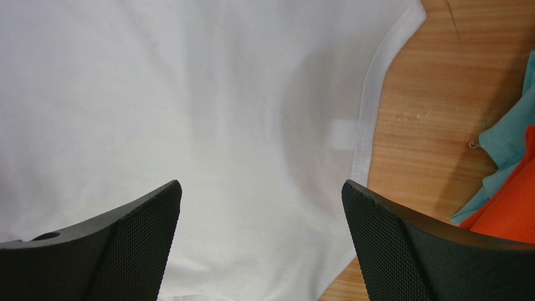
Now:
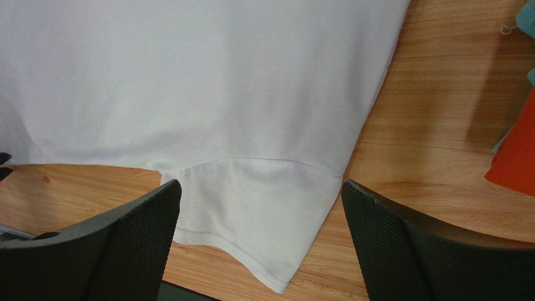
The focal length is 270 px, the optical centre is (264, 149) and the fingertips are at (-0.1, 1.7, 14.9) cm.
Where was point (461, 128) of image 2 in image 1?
[432, 201]
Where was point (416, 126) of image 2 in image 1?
[400, 196]
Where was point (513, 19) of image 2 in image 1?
[477, 136]
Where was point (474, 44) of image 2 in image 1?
[449, 147]
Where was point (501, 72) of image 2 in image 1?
[464, 168]
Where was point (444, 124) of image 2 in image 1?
[419, 198]
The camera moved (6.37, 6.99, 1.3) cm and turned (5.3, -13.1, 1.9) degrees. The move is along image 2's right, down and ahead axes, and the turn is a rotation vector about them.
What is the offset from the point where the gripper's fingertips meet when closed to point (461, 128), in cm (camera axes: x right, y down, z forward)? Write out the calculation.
Same point in image 1: (432, 201)
Lens distortion: small
Corrected for the turn = (432, 201) rotated by (-5.3, 13.1, -1.9) degrees = (543, 233)
Shift in y = 233 - 128 = 105 px
Pixels from centre = 233 - 149 = 84 px
Depth = (focal length · move down - pixels from centre · move ahead) / shift = (270 · 6.99 - 84 · 1.3) / 105 = (1887.3 - 109.2) / 105 = 1778.1 / 105 = 16.9 cm
Right of the camera ≈ 12.5 cm
Down from the camera ≈ -1.4 cm
Offset = (right, down, depth) - fingertips = (12.5, -1.4, 16.9) - (-0.1, 1.7, 14.9) = (12.6, -3.1, 2.0) cm
If I closed now, would that point be between the fingertips? no
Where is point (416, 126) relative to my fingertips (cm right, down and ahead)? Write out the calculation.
Same point in image 1: (400, 196)
Lens distortion: small
Corrected for the turn = (400, 196) rotated by (-5.3, 13.1, -1.9) degrees = (496, 226)
Shift in y = 226 - 126 = 100 px
Pixels from centre = 226 - 149 = 77 px
Depth = (focal length · move down - pixels from centre · move ahead) / shift = (270 · 6.99 - 77 · 1.3) / 100 = (1887.3 - 100.1) / 100 = 1787.2 / 100 = 17.9 cm
Right of the camera = (x - centre x) · depth / focal length = (416 - 264) · 17.9 / 270 = 10.1 cm
Down from the camera = (y - centre y) · depth / focal length = (126 - 149) · 17.9 / 270 = -1.5 cm
Offset = (right, down, depth) - fingertips = (10.1, -1.5, 17.9) - (-0.1, 1.7, 14.9) = (10.2, -3.2, 3.0) cm
If I closed now, would that point be between the fingertips? no
